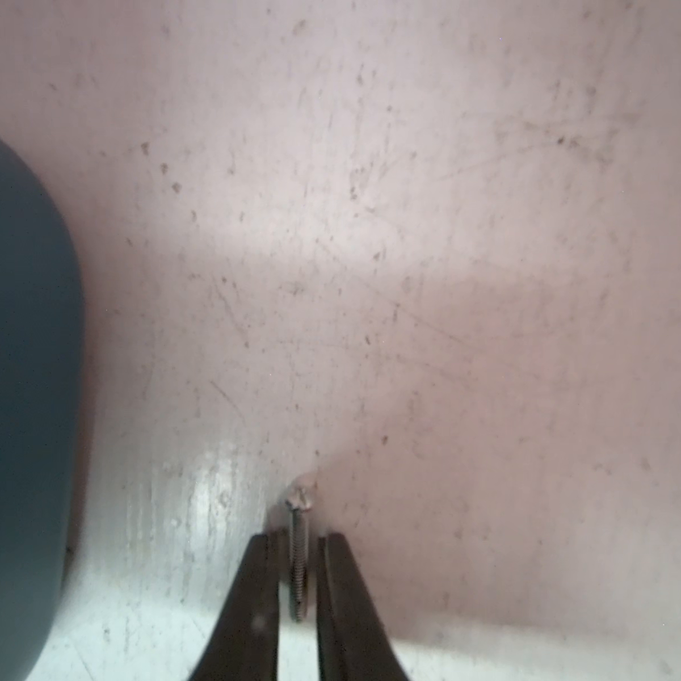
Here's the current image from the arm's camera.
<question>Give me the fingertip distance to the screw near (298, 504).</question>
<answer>0.5 in</answer>
